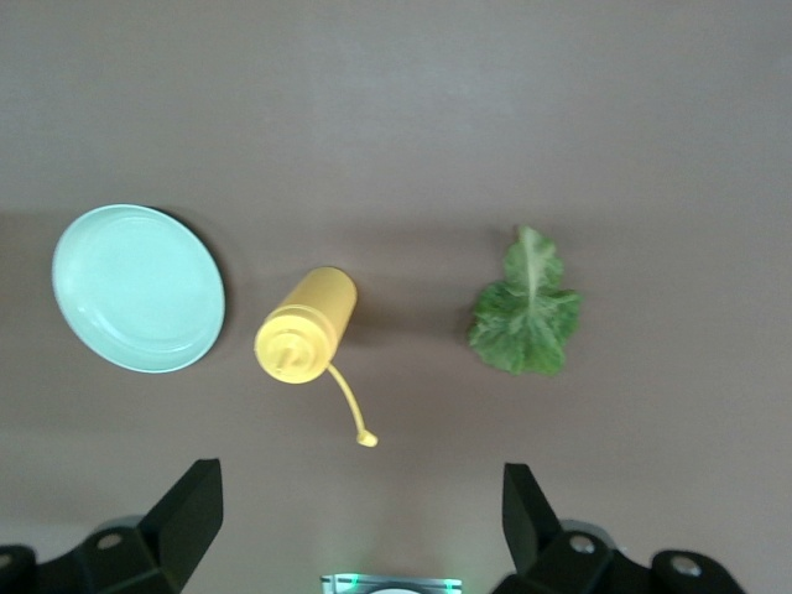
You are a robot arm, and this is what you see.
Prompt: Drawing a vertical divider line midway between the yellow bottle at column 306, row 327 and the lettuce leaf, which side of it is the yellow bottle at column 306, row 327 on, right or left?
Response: Left

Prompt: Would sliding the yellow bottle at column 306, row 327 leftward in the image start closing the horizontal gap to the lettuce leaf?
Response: No

